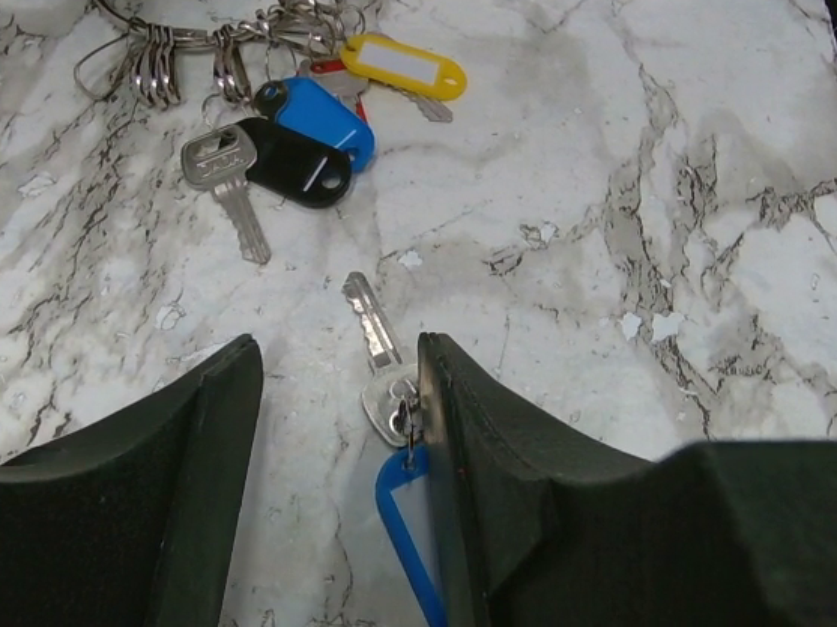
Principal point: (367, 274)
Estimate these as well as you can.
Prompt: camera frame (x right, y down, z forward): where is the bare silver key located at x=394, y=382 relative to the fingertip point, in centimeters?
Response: (1.4, 1.1, 1.1)

